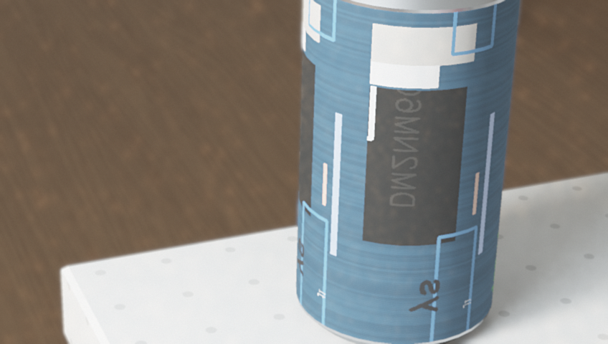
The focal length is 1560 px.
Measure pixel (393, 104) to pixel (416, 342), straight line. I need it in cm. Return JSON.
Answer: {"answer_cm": 8.3}
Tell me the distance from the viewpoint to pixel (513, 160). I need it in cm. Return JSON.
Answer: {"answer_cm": 237.5}
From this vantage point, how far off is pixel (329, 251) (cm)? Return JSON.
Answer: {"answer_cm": 49.2}
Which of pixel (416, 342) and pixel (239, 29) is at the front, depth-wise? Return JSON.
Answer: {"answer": "pixel (416, 342)"}
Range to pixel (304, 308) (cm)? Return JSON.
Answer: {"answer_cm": 51.3}
